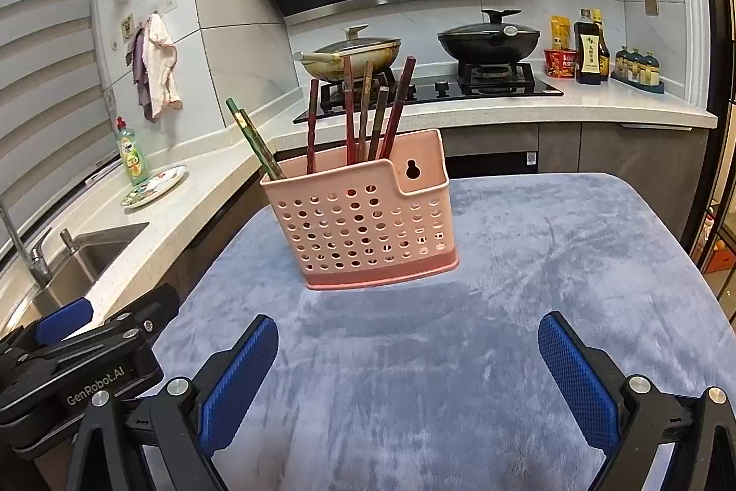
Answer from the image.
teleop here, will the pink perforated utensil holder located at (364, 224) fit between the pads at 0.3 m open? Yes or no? yes
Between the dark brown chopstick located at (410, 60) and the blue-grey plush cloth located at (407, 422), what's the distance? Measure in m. It comes to 0.289 m.
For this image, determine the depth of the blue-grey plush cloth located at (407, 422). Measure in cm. 22.1 cm.
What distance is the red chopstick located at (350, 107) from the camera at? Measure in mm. I'd say 308 mm.
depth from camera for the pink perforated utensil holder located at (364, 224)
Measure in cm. I'd estimate 32.0 cm.
